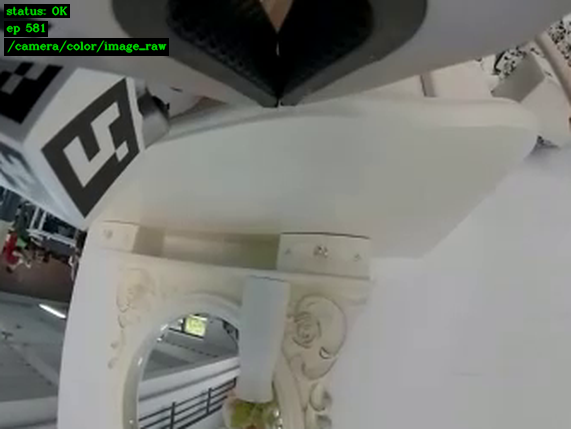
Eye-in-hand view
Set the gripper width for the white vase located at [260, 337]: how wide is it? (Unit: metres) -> 0.08 meters
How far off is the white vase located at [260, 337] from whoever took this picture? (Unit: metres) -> 0.47 meters
